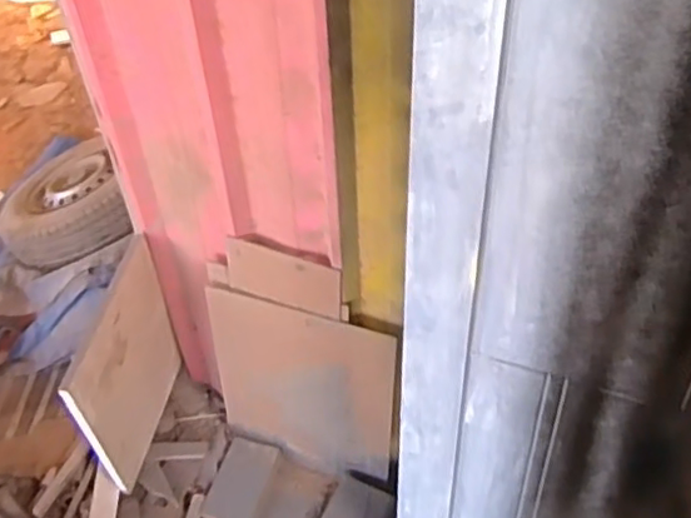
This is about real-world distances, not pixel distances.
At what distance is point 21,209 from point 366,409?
121.3 cm

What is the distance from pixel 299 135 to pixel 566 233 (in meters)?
0.547

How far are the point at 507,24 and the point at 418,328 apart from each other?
0.533 m

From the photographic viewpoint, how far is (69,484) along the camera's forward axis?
6.029ft

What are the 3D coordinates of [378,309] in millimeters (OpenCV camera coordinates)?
(71, 108, 1572)

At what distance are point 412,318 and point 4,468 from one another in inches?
51.30

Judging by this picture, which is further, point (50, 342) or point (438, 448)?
point (50, 342)

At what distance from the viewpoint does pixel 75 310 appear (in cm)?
199.0

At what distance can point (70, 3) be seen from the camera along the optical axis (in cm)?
131.1

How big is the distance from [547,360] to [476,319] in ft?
0.414

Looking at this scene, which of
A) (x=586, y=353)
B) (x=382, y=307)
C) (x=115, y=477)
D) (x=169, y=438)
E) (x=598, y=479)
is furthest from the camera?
(x=169, y=438)

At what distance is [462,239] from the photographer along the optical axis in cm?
106.4

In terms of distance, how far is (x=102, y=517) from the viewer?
1.807m

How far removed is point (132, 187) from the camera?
1.608 metres

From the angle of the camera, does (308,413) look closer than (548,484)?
No

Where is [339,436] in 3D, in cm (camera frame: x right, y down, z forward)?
(-1.5, 45.8, 190.8)

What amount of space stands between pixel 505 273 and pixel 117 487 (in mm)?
1239

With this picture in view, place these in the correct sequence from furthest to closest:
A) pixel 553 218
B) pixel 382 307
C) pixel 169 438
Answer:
1. pixel 169 438
2. pixel 382 307
3. pixel 553 218

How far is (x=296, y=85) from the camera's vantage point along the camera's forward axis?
1.263 meters

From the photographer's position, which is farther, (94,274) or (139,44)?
(94,274)

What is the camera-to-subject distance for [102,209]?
206.1cm

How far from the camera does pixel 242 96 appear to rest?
1329mm

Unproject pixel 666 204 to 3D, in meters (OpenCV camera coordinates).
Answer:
(0.395, -0.067, 0.910)
